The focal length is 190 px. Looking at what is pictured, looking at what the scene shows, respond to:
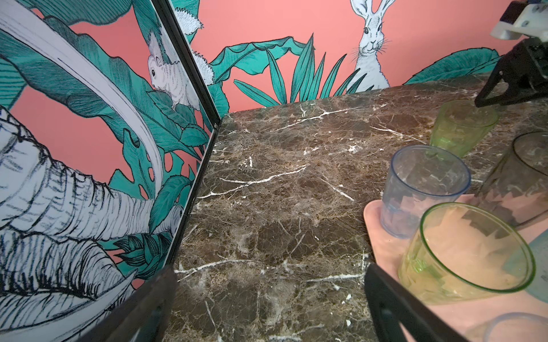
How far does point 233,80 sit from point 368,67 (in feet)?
1.40

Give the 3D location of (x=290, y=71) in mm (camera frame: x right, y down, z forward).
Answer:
(69, -279, 612)

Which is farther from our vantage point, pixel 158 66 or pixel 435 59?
pixel 435 59

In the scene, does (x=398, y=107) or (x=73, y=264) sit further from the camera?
(x=398, y=107)

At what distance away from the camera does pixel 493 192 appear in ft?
0.93

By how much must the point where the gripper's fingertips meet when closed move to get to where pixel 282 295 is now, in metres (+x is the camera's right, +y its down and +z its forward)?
(0.024, 0.149, 0.223)

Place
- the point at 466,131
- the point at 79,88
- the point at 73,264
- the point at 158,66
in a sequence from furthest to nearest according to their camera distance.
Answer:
1. the point at 158,66
2. the point at 466,131
3. the point at 79,88
4. the point at 73,264

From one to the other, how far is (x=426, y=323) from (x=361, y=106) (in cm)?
60.8

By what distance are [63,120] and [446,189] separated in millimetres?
537

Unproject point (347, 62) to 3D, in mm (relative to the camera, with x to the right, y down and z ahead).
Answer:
(243, -292, 588)

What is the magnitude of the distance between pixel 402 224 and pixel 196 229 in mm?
392

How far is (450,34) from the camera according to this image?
1.725 feet

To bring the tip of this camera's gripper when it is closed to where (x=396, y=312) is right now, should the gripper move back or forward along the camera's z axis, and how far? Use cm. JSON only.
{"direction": "back", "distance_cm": 2.1}

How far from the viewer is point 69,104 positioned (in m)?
0.29

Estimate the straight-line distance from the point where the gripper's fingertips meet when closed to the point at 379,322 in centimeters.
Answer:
5.2

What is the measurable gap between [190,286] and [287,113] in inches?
20.02

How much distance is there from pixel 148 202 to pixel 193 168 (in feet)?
0.65

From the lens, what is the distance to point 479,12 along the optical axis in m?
0.49

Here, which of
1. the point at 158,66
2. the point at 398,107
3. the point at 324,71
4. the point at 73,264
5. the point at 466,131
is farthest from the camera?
the point at 324,71

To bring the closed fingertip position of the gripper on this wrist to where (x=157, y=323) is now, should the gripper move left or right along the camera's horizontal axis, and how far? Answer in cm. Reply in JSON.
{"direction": "left", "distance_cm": 4.6}

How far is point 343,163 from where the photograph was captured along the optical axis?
0.46 m

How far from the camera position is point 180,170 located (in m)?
0.53

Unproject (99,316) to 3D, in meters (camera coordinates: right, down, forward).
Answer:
(-0.266, 0.223, 0.304)

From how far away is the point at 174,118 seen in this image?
0.53 metres

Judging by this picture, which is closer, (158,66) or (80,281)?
(80,281)

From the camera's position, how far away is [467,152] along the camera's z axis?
0.40 meters

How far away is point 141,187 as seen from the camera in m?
0.40
